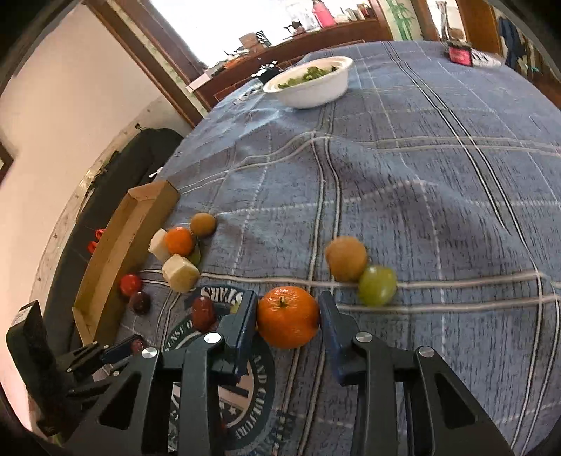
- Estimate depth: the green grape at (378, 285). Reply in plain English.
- Measured from the camera, the green grape at (378, 285) is 10.8 centimetres away.
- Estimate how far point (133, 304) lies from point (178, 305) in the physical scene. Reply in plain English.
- Taking depth into account, point (178, 305) and point (133, 304) are 7.6 centimetres apart.
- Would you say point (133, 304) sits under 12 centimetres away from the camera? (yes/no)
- No.
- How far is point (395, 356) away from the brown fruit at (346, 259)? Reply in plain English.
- Measured point to point, point (395, 356) and the brown fruit at (346, 259) are 6.4 centimetres apart.
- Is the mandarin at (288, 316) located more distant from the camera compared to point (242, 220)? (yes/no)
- No.
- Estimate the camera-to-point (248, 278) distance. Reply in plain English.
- Point (248, 278) lies at roughly 16.9 centimetres from the camera.
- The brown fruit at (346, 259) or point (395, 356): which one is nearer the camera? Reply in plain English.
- Between the brown fruit at (346, 259) and point (395, 356), the lens is nearest to point (395, 356).
